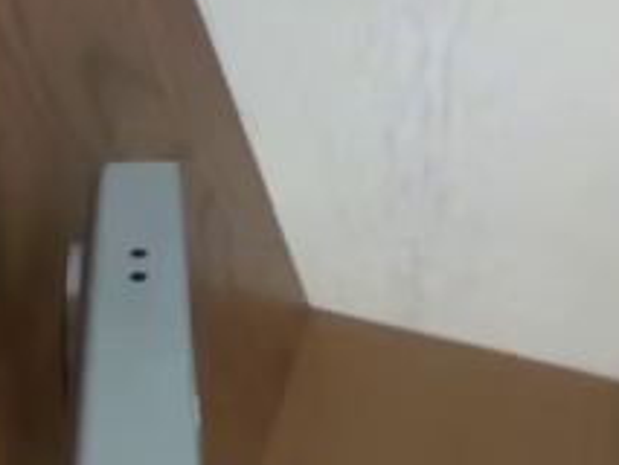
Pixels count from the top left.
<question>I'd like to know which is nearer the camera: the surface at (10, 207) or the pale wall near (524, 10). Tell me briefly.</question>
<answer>It looks like the surface at (10, 207) is nearer.</answer>
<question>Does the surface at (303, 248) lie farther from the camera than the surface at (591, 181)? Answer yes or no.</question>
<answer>Yes</answer>
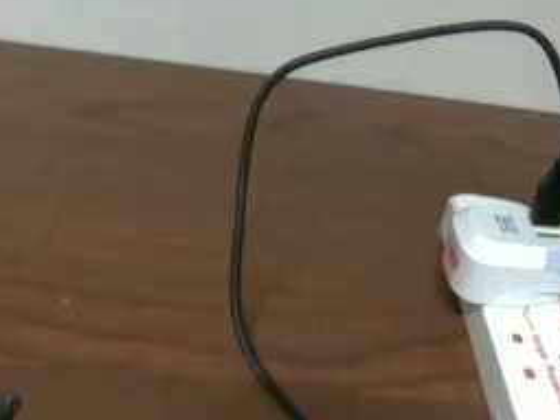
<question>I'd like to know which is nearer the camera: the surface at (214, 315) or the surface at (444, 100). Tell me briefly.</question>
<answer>It looks like the surface at (214, 315) is nearer.</answer>
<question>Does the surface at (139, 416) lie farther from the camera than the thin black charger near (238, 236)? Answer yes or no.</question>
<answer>No</answer>
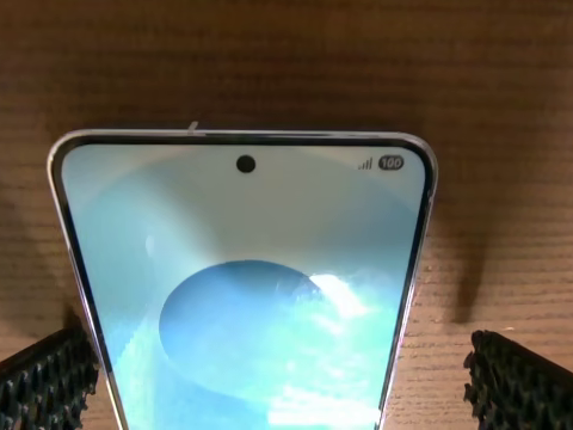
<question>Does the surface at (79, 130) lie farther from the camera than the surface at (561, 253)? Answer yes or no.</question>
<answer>No</answer>
